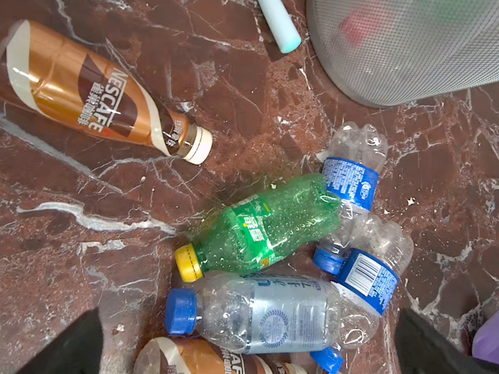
**Suppose the frame gets spun around a half turn. Would the blue-capped bottle at (358, 146) then be to the left or right of the green bottle at (260, 229)?**
left

**If the camera pans steadily, which direction, right or left, makes the cream-capped NESCAFE bottle at (48, 75) drop out of view soonest?**
right

**If you crop this photo a little at a time from the top edge, which of the blue-capped bottle at (358, 146) or the cream-capped NESCAFE bottle at (48, 75) gets cut off first?**
the cream-capped NESCAFE bottle

**Were the wrist camera rolled upside down about its lens axis, would the green bottle at (260, 229) show up to the left or right of the cream-capped NESCAFE bottle at (48, 75)?**
left

**A rope from the camera is just long enough to reach the blue-capped bottle at (358, 146). Would it reach the cream-capped NESCAFE bottle at (48, 75) too?**
yes

**With y pointing up, when moving the mouse from the green bottle at (260, 229) to the cream-capped NESCAFE bottle at (48, 75), is the vertical offset positive or negative?**
positive

